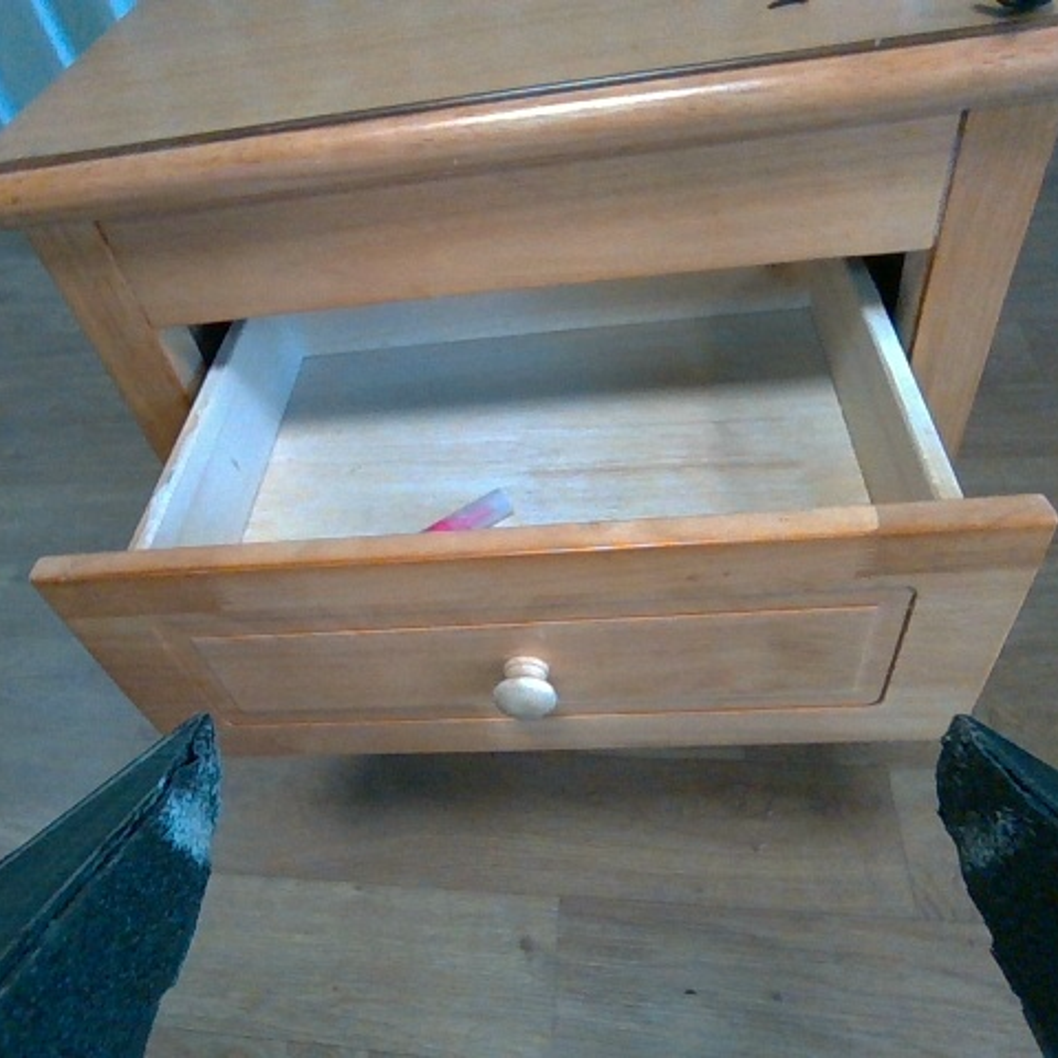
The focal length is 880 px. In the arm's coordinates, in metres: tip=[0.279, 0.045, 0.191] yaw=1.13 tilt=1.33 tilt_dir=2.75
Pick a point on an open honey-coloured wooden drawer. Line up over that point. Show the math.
Open honey-coloured wooden drawer: at (732, 640)
Where the gripper would land: below the image
Offset right in the image ≈ 0.050 m
Offset up in the image ≈ 0.157 m
Image right, in the arm's axes = (cos(yaw), sin(yaw)) = (cos(1.13), sin(1.13)) = (0.427, 0.904)
Image up, in the arm's axes = (-sin(yaw), cos(yaw)) = (-0.904, 0.427)
Move = offset right × image right + offset up × image up = 0.050 × (0.427, 0.904) + 0.157 × (-0.904, 0.427) = (-0.121, 0.112) m
New position = tip + move = (0.279, 0.045) + (-0.121, 0.112) = (0.158, 0.157) m
Distance to move = √((-0.121)² + 0.112²) = 0.165 m
Already lined up (within 0.02 m)? 0.165 ≥ 0.02, so no
